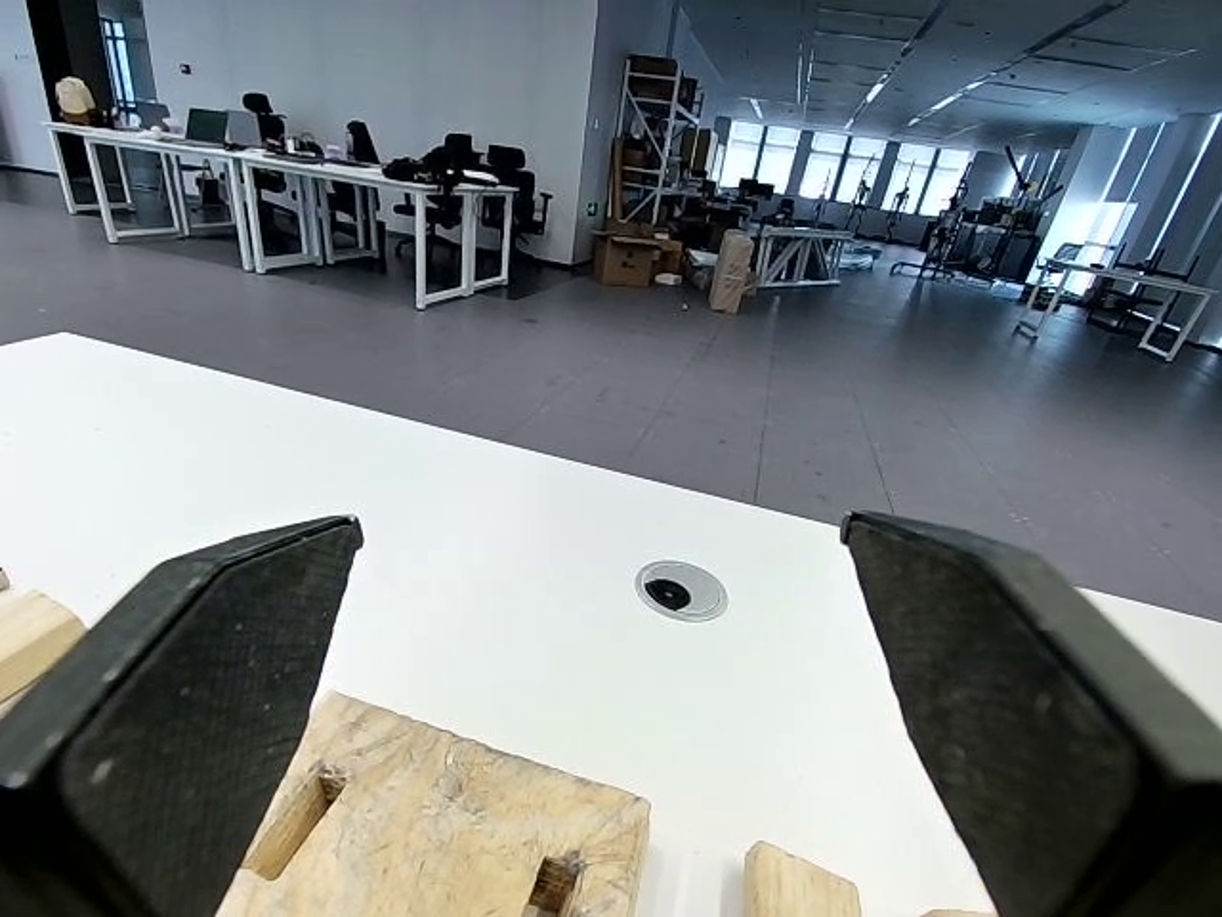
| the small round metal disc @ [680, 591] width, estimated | 6 cm |
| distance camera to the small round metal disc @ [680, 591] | 36 cm |
